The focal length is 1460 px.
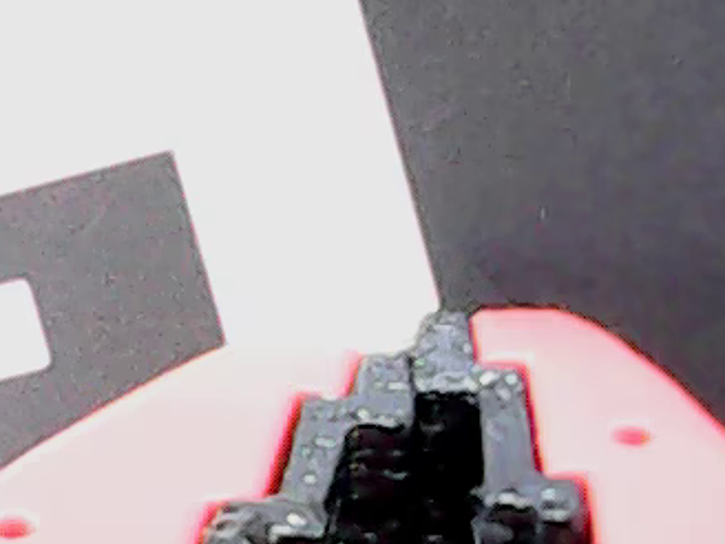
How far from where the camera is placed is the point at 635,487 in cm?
8.1

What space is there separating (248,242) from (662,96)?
35 mm

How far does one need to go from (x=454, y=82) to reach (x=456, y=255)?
0.014 meters

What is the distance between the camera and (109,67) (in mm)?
119

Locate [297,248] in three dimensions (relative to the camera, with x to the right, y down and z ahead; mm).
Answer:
(-5, -2, 119)

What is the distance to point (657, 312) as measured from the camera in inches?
4.64

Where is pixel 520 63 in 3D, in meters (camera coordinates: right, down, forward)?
(0.013, -0.017, 0.117)

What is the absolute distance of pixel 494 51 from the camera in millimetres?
117

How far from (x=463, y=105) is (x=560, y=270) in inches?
0.61

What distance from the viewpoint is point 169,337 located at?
12.1 cm

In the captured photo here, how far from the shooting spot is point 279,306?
0.120m

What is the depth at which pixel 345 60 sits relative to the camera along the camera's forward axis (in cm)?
11.8

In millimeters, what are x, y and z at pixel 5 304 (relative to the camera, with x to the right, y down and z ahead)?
(-30, 3, 122)

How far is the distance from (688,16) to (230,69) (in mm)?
37

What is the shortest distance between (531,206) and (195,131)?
0.092 ft

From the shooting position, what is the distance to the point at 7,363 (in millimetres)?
122

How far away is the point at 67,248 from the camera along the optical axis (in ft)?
0.396

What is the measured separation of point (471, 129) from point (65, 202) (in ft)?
0.112
